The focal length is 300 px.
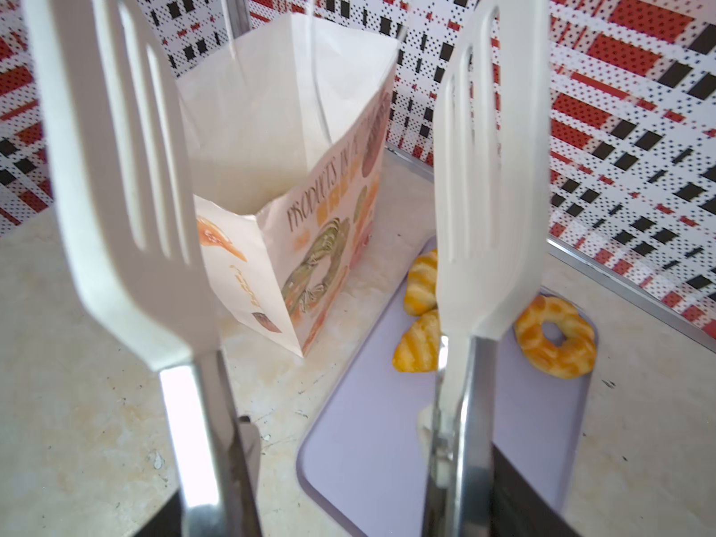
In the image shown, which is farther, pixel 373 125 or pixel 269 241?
pixel 373 125

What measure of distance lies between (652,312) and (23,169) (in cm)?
101.9

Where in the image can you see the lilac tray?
(531,419)

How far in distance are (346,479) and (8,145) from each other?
0.659 metres

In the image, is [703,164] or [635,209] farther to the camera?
[635,209]

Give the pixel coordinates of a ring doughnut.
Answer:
[556, 337]

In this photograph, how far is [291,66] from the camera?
1.013 feet

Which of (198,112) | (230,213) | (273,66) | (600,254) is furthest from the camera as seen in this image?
(600,254)

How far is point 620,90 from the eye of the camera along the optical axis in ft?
1.207

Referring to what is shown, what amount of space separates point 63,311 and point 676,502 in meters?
0.781

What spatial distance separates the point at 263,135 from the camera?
320mm

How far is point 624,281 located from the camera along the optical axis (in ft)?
1.660

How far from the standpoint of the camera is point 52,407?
34.4 centimetres

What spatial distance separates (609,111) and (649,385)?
34.0 centimetres

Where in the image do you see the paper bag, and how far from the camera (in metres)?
[285,139], 0.356 metres

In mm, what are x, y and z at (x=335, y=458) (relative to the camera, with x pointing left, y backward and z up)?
(26, -342, -200)

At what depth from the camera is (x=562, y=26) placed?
14.08 inches

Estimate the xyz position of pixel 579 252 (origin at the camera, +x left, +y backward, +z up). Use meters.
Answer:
(-0.380, -0.530, 0.027)

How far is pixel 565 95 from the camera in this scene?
1.322 feet

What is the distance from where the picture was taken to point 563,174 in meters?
0.479
